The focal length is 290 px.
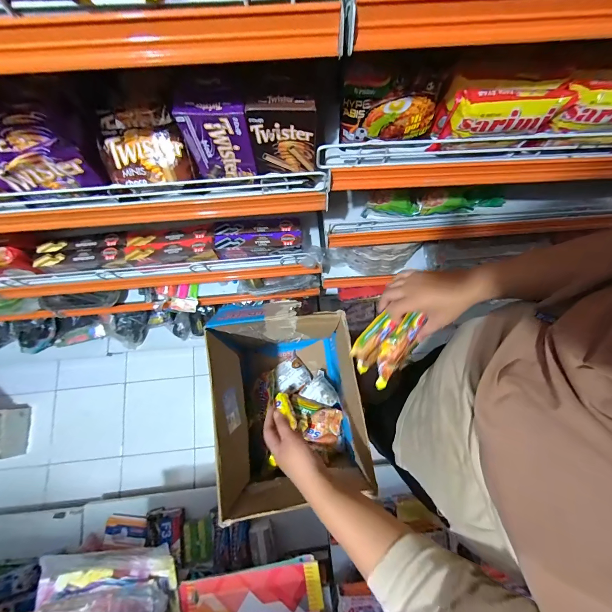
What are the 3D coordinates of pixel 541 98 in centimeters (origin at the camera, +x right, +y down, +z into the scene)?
(29.4, -25.8, 36.6)

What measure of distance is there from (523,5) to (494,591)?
0.539m

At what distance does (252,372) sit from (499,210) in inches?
29.27

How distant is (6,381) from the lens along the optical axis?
48.21 inches

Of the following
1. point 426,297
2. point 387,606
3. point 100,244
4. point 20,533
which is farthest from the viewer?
point 20,533

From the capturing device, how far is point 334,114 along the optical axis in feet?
1.599

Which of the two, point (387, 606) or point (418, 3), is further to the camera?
point (387, 606)

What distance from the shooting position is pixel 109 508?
1.028 meters

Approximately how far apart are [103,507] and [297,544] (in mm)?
719

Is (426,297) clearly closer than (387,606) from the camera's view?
No

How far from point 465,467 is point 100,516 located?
1287 mm

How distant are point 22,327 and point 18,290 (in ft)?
1.678

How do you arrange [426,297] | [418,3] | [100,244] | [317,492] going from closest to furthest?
[418,3], [317,492], [426,297], [100,244]

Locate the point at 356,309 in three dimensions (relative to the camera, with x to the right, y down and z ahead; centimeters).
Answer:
(20.7, 1.7, 117.7)

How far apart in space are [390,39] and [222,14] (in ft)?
0.502

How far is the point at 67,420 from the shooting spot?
1.232 meters

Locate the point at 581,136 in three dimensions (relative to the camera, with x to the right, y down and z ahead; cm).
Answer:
(39.0, -23.8, 41.2)

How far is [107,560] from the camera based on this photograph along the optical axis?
1.997 ft

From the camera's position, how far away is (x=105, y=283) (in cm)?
77.8

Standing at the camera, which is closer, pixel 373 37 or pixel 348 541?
pixel 373 37

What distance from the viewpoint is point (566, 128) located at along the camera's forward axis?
1.323ft

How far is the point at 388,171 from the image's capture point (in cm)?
46.0

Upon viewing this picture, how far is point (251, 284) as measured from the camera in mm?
892
